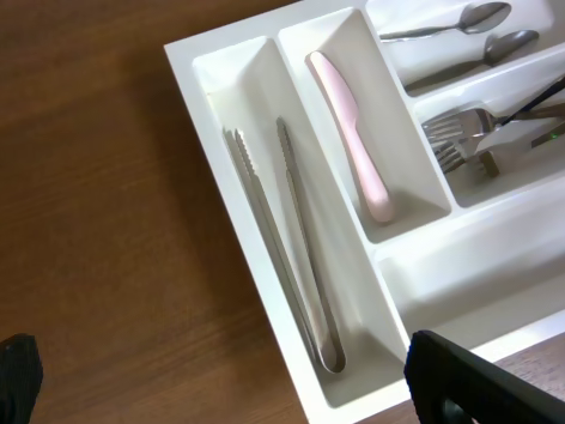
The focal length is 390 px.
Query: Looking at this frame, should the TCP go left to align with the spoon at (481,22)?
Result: No.
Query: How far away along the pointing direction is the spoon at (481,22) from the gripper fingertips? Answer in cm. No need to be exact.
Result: Around 36 cm.
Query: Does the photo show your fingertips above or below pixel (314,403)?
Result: Above.
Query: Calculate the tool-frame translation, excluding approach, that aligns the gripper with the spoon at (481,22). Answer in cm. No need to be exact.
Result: 25 cm right, then 8 cm up.
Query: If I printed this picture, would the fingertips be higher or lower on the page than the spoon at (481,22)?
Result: Lower.
